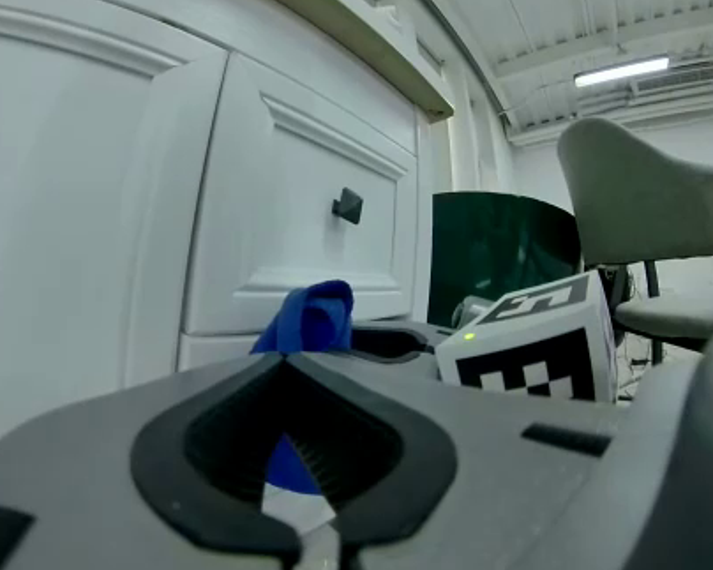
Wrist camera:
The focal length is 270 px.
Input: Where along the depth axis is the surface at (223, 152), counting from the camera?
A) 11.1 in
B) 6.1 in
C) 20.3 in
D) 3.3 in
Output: B) 6.1 in
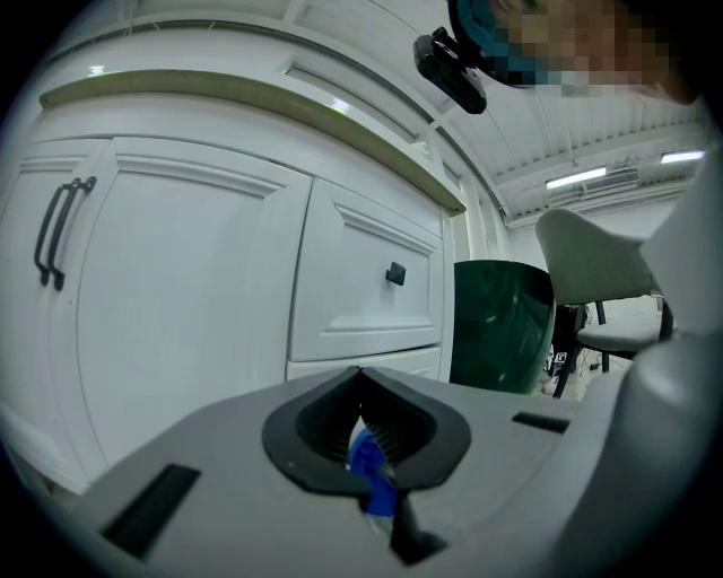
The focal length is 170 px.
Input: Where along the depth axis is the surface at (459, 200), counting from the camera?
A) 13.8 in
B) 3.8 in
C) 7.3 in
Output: A) 13.8 in
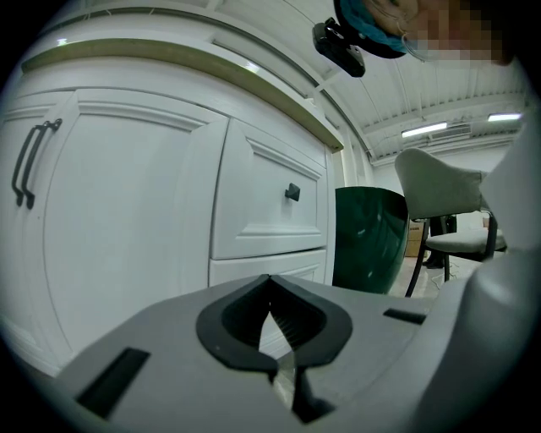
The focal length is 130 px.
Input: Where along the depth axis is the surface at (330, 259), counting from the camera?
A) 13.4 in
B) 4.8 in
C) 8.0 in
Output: A) 13.4 in
